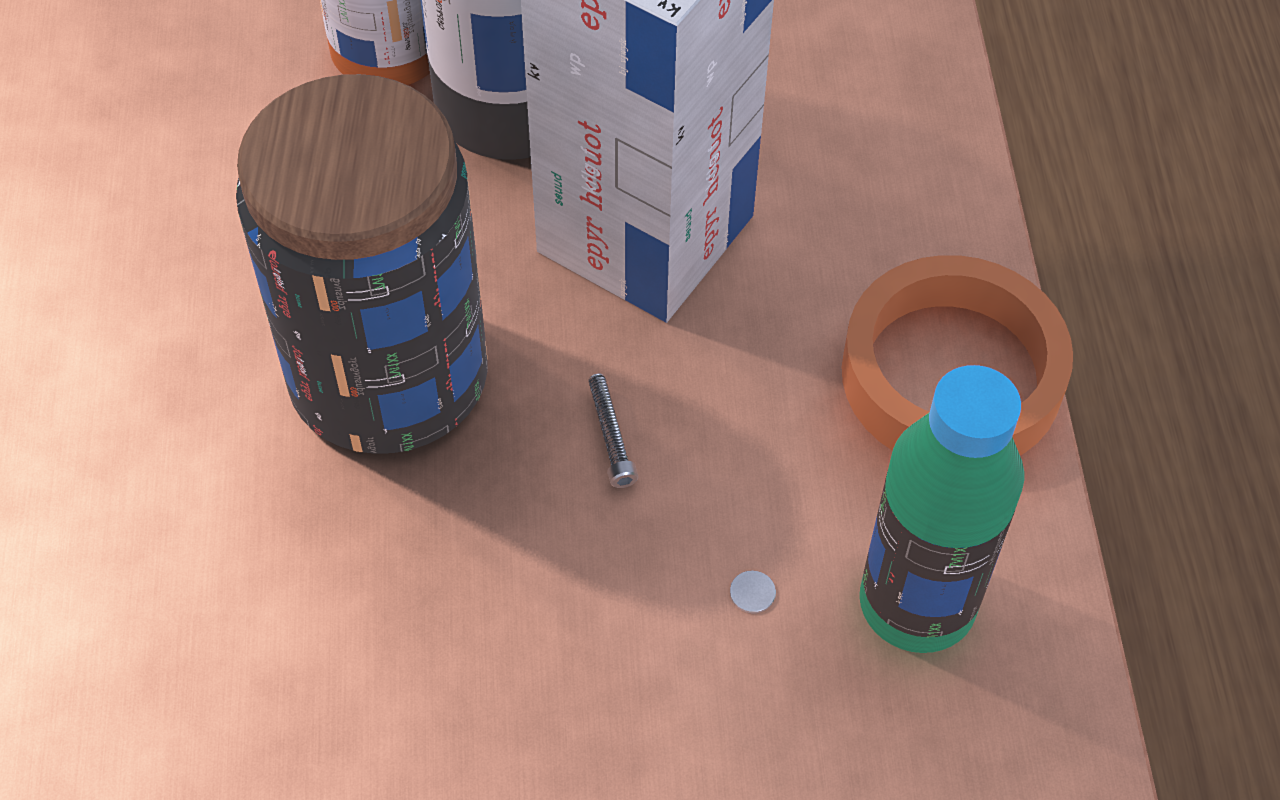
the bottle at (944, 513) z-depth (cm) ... 66.9
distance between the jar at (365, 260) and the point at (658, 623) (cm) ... 19.5
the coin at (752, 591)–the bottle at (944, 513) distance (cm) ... 12.7
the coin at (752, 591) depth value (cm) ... 77.3
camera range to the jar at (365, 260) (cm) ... 69.5
